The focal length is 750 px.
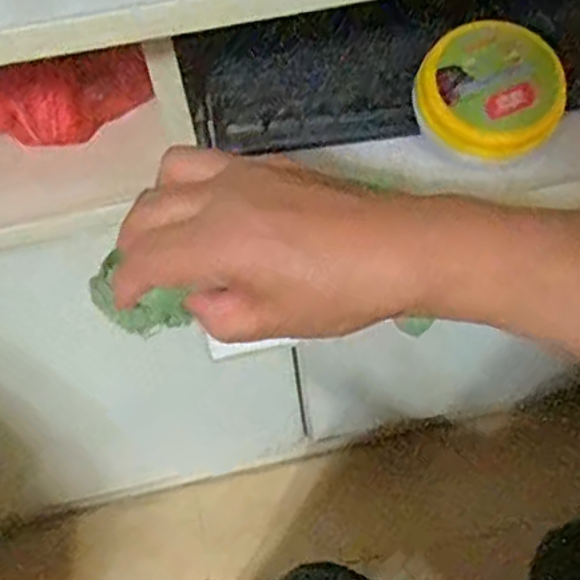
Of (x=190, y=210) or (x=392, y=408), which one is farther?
(x=392, y=408)

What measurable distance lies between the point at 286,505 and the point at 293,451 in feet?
0.269

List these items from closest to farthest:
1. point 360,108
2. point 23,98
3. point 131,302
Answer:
point 131,302
point 360,108
point 23,98

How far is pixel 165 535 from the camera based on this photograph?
1.044 m

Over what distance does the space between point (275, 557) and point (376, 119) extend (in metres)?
0.720

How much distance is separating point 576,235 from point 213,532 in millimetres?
844

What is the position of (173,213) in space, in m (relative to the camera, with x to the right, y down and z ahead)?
(-0.050, -0.033, 0.324)

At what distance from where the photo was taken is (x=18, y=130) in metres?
0.591

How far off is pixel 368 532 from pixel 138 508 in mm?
325

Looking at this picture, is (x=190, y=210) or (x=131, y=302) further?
(x=131, y=302)

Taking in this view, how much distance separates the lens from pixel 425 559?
100.2cm

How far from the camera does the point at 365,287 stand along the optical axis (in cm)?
31.8

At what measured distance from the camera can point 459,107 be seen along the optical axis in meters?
0.453

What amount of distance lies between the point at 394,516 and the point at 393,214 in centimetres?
77.2

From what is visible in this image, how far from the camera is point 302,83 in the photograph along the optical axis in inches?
20.07

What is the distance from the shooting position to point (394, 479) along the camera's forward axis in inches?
39.91

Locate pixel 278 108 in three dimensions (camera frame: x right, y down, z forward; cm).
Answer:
(-0.7, -12.2, 50.7)

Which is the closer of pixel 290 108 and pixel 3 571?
pixel 290 108

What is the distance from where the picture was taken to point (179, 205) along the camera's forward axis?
0.324 meters

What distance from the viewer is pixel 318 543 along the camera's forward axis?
3.363ft

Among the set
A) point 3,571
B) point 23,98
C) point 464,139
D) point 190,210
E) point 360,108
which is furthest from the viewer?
point 3,571

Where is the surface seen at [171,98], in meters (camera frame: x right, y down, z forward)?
(-0.078, -0.127, 0.502)

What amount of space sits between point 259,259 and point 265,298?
1.9 centimetres
